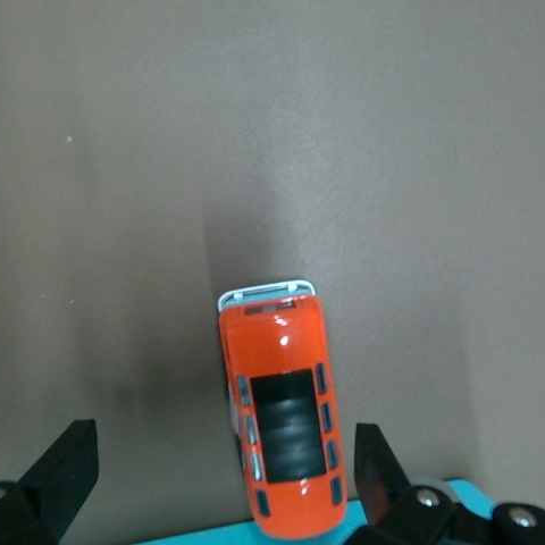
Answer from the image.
### how far ahead of the gripper tips is the bus at pixel (x=283, y=426) along its axis
Give it in inches.
1 inch

### Relative to my gripper, is the bus at pixel (x=283, y=426) on the left or the right?
right

